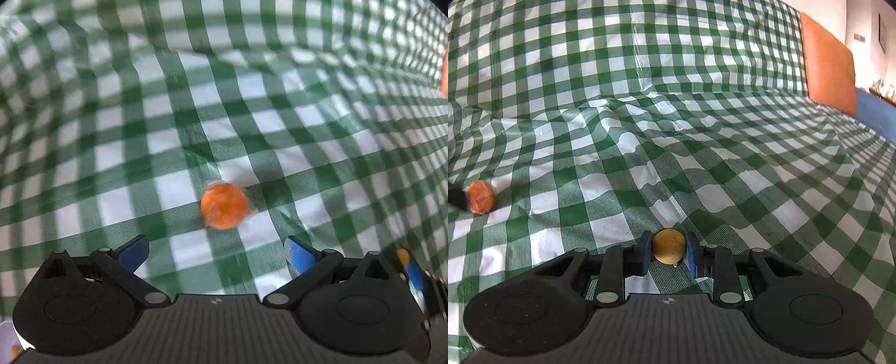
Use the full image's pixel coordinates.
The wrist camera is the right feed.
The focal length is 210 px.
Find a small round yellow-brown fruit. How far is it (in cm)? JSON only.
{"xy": [669, 246], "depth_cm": 12.7}
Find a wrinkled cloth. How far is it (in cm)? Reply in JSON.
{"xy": [700, 126], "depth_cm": 32.5}
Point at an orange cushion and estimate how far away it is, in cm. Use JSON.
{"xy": [828, 65], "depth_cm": 53.3}
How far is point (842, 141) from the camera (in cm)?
36.9
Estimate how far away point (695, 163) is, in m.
0.233
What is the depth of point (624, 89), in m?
0.398
